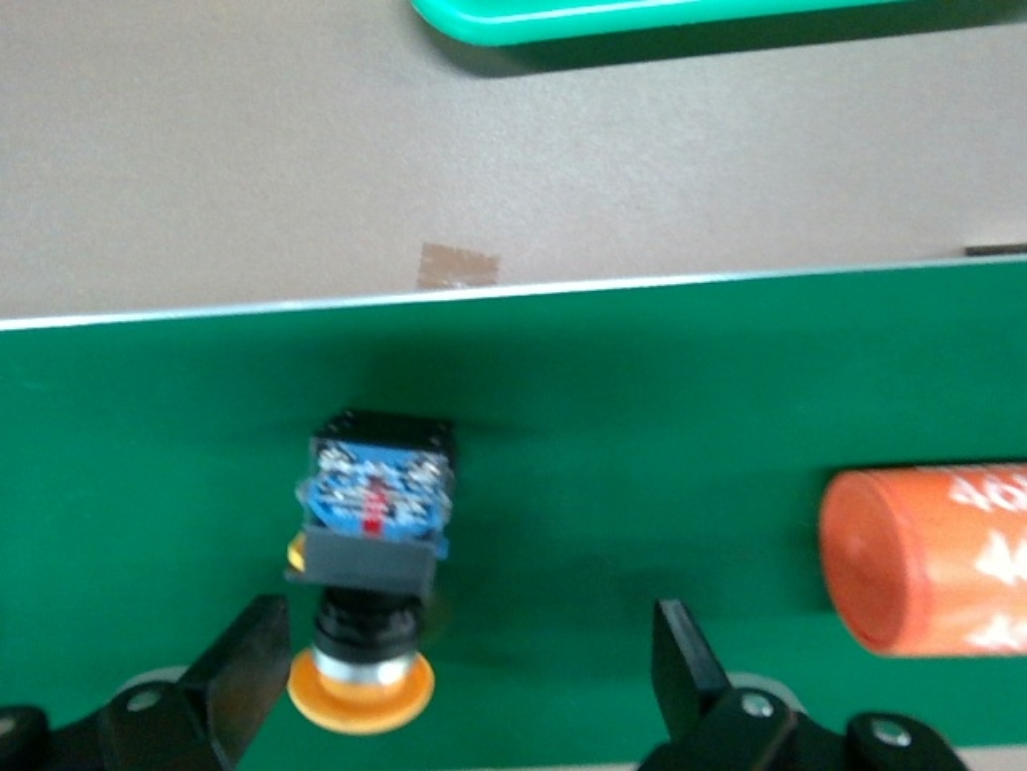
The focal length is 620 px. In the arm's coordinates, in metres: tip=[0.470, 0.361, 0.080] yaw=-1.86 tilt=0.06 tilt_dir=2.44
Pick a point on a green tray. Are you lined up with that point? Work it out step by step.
Green tray: at (653, 434)
Spot straight below the gripper: (481, 583)
Error right in the image ~ 0.050 m
Error up in the image ~ 0.044 m
Image right, in the arm's axes = (cos(yaw), sin(yaw)) = (cos(-1.86), sin(-1.86)) = (-0.285, -0.958)
Image up, in the arm's axes = (-sin(yaw), cos(yaw)) = (0.958, -0.285)
Move = error right * image right + error up * image up = 0.050 * (-0.285, -0.958) + 0.044 * (0.958, -0.285) = (0.028, -0.060) m
New position = tip + move = (0.470, 0.361) + (0.028, -0.060) = (0.498, 0.301) m
Distance to move = sqrt(0.028**2 + (-0.060)**2) = 0.066 m
Lined up (within 0.02 m)? 0.066 >= 0.02, so no
